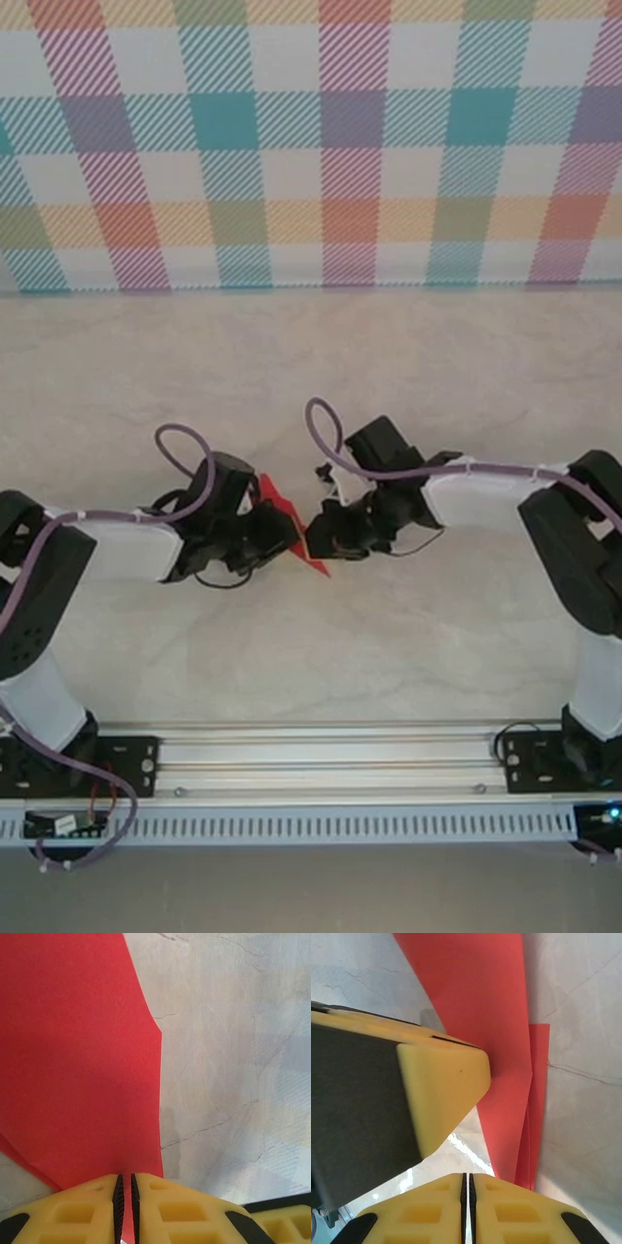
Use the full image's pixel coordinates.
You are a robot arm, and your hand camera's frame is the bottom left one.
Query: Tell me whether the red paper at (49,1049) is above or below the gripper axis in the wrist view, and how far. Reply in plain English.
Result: The end-effector-frame vertical offset from the gripper line to the red paper at (49,1049) comes out to 2.1 in up.
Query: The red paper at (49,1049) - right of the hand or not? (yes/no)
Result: No.
